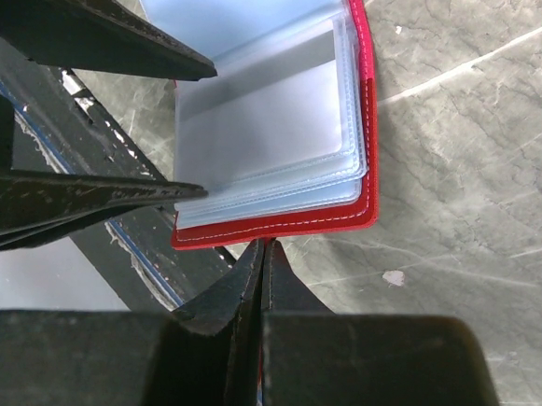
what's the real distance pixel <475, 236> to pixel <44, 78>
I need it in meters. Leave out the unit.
0.278
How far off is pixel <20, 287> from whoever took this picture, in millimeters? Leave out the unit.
384
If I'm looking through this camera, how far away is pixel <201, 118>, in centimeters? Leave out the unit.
17.1
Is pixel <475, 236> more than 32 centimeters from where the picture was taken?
Nope
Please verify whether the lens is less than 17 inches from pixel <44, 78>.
Yep
